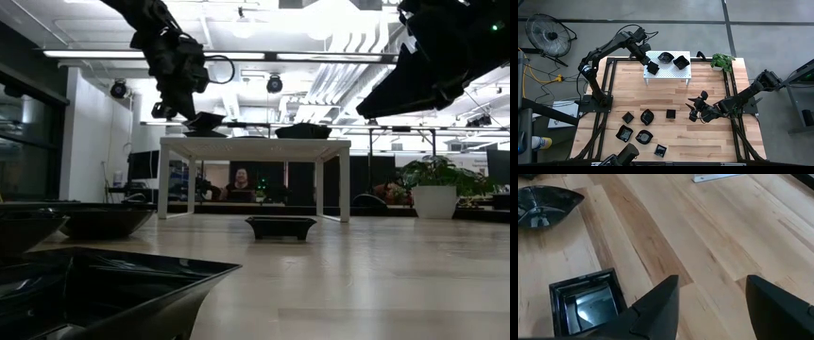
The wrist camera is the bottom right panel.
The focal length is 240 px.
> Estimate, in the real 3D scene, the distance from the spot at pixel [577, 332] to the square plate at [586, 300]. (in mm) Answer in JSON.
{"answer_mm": 32}
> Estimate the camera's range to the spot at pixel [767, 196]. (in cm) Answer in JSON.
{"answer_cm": 40.5}
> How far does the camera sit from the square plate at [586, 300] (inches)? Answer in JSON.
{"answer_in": 9.8}
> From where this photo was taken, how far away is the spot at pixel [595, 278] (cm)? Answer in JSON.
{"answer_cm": 25.9}
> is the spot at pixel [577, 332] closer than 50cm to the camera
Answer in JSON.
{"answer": true}
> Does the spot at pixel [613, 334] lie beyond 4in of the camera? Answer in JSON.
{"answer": false}
